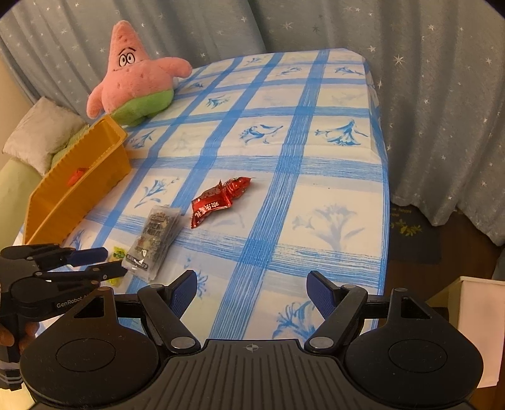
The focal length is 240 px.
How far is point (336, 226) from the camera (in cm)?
20.5
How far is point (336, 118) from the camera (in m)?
0.286
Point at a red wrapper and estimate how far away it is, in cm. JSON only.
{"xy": [220, 197], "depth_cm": 24.9}
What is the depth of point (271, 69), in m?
0.446
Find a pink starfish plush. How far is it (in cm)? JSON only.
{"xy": [132, 76], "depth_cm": 36.5}
